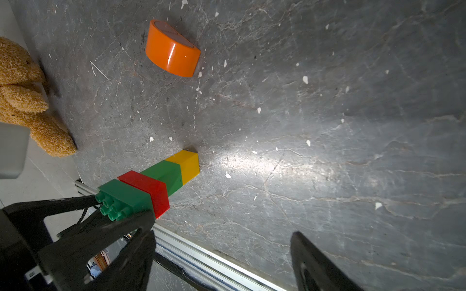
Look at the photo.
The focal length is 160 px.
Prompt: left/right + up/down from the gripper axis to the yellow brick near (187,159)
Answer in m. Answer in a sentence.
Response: You'd move 0.056 metres left and 0.033 metres down.

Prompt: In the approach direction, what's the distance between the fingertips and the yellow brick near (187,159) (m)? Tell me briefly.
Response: Around 0.139 metres to go.

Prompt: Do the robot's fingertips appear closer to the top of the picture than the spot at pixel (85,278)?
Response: Yes.

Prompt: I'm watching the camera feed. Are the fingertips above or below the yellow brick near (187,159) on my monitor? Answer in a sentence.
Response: The fingertips appear below the yellow brick near (187,159) in the camera image.

